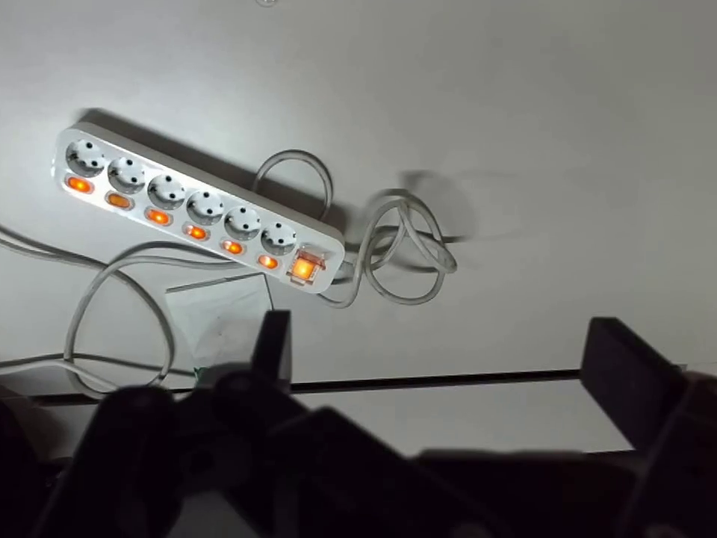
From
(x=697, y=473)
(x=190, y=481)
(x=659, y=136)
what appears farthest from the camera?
(x=659, y=136)

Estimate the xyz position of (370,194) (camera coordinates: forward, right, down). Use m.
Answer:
(0.634, 0.014, -0.086)

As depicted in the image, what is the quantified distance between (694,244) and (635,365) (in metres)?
0.691

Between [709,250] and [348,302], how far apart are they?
0.477 meters

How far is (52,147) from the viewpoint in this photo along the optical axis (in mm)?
570

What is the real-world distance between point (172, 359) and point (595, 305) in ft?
1.868

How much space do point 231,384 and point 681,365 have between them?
87.6 cm

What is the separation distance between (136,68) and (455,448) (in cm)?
68.1

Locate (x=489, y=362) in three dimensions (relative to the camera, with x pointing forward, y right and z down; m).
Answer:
(0.778, 0.184, 0.132)

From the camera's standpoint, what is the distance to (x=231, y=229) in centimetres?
59.3

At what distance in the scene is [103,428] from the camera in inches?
3.82

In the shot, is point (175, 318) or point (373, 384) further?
point (373, 384)

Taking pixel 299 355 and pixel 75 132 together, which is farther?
pixel 299 355

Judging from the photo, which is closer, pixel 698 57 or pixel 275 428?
pixel 275 428

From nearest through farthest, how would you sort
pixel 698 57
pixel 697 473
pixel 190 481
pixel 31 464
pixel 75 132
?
pixel 697 473 < pixel 190 481 < pixel 75 132 < pixel 698 57 < pixel 31 464

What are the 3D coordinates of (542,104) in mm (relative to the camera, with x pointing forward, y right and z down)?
(607, 200, -180)

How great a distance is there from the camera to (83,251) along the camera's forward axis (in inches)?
24.77

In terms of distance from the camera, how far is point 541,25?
56.7 cm

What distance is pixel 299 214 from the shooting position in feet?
1.992

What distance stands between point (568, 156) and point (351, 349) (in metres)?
0.360

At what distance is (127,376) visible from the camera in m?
0.717

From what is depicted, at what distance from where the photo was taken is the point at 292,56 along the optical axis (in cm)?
55.4

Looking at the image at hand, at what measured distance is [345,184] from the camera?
62.5cm
